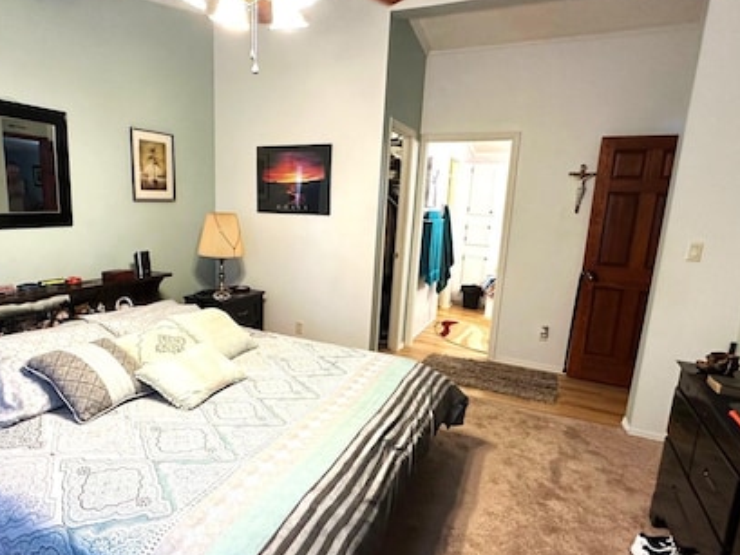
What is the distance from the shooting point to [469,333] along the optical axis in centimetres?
544

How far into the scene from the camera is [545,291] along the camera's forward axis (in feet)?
14.1

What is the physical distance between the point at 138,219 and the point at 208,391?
183cm

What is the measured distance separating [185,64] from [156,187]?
96 cm

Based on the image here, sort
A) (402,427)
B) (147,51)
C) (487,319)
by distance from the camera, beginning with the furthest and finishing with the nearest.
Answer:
(487,319) → (147,51) → (402,427)

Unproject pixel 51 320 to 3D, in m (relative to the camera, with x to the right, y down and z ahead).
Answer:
(-1.79, 0.24, 2.46)

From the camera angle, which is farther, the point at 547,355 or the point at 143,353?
the point at 547,355

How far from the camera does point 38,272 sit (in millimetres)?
2594

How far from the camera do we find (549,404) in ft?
11.8

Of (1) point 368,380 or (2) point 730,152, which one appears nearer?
(1) point 368,380

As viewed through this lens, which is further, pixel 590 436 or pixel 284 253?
pixel 284 253

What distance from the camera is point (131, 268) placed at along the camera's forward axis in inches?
124

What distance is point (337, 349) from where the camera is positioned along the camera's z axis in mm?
2612

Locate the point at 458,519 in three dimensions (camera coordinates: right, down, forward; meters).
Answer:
(0.39, 1.11, 2.18)

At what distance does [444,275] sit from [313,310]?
241 cm

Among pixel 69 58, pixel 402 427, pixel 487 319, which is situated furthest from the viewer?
pixel 487 319

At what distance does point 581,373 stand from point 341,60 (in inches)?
125

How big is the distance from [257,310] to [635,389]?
8.77 feet

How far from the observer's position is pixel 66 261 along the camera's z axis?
2736 millimetres

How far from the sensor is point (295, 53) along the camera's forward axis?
11.6ft

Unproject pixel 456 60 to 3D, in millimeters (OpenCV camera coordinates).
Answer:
(716, -1868, 4245)

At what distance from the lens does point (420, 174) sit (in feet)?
14.8

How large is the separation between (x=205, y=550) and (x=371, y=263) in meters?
2.63
